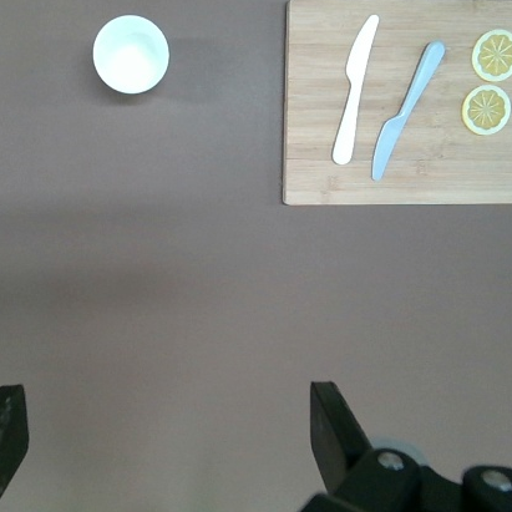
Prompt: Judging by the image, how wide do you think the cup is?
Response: approx. 7.6 cm

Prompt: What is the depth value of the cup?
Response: approx. 51.4 cm

